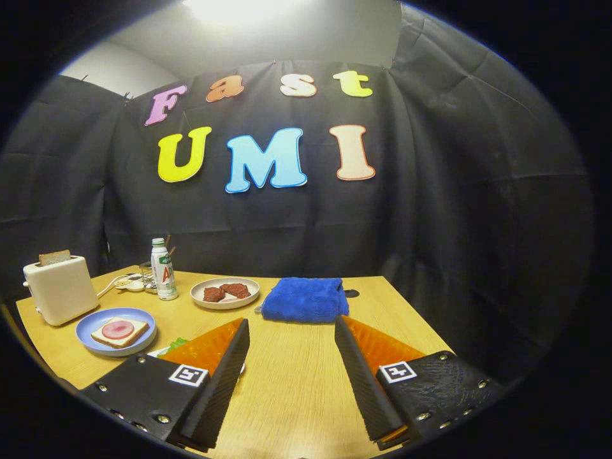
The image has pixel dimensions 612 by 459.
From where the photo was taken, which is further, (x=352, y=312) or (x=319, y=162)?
(x=319, y=162)

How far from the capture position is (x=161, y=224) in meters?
0.829

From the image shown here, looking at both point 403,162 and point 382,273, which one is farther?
point 382,273

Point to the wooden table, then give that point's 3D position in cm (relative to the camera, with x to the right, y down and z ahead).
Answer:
[296, 382], at (-0.8, 25.3, 22.2)

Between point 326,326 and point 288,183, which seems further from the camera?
point 288,183

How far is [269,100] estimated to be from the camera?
81.2 cm

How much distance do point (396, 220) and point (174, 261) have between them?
1.021m

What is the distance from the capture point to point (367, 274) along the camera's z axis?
84.9cm

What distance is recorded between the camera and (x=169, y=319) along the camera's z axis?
15.25 inches

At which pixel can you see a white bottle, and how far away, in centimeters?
[164, 270], 48.6 centimeters

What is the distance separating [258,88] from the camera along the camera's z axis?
80.8 centimetres

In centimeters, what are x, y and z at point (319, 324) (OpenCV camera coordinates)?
(3.3, 23.7, 41.1)

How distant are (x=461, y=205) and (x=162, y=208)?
4.181 feet

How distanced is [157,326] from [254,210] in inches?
24.42

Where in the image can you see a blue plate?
(86,331)

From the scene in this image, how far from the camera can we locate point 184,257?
0.837m

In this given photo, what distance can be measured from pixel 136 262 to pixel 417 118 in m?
1.639

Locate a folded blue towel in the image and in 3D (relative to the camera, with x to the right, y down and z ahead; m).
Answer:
[304, 299], at (-0.002, 0.177, 0.439)

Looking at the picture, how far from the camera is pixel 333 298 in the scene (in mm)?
428

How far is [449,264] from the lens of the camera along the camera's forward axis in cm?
63.9

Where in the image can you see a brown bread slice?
(54,257)

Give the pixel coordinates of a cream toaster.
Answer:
[61, 288]

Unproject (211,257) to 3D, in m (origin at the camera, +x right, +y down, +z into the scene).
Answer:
(-0.411, 0.138, 0.844)
